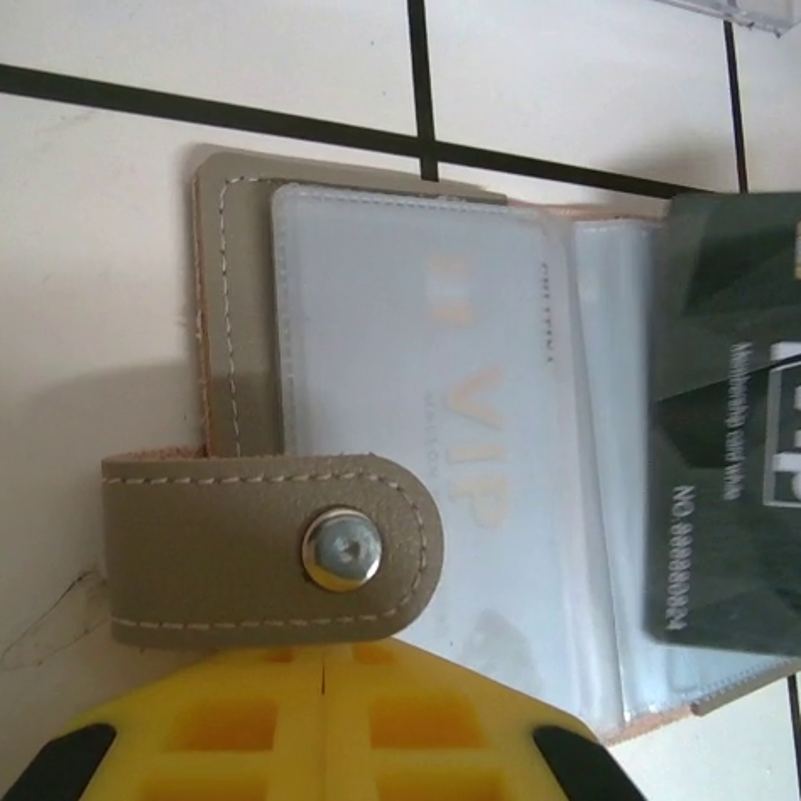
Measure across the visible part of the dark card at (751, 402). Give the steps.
Physical span ≈ 8.7 cm
Opposite edges: (751, 196), (751, 653)
Span in the image = 653 - 196 = 457 px
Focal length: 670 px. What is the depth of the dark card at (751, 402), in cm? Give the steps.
Depth = focal length · physical span / span in the image = 670 · 8.7 / 457 = 12.8 cm
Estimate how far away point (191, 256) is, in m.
0.10
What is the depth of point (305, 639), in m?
0.08
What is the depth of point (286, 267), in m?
0.10
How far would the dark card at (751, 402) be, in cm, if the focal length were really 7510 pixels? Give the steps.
Depth = focal length · physical span / span in the image = 7510 · 8.7 / 457 = 143.0 cm
